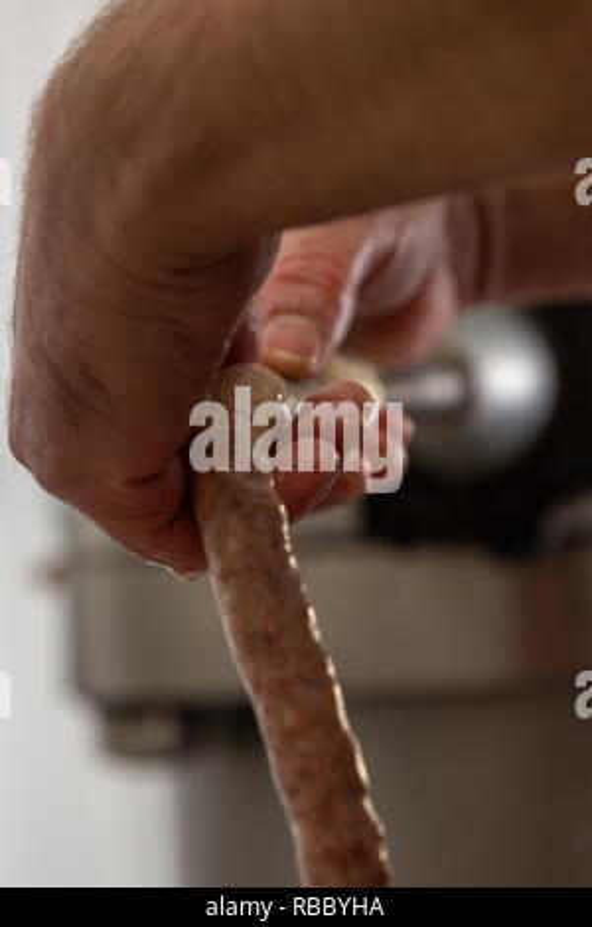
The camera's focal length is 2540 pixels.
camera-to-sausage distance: 72.1 centimetres
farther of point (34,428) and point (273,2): point (34,428)
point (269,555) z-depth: 74.4 centimetres
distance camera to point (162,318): 72.1 centimetres
